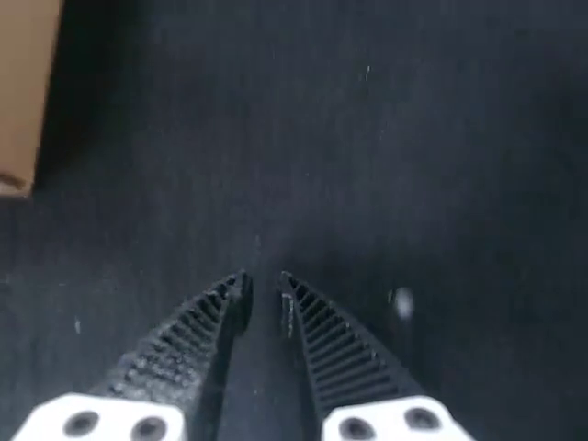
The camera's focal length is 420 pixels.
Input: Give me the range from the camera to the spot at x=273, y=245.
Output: The camera is 14.3 cm from the spot at x=273, y=245.
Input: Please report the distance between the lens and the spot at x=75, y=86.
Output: Somewhere near 16.2 cm.
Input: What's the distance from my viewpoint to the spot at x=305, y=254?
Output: Roughly 14.2 cm from the viewpoint.
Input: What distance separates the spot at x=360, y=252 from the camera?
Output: I'd estimate 14.2 cm.
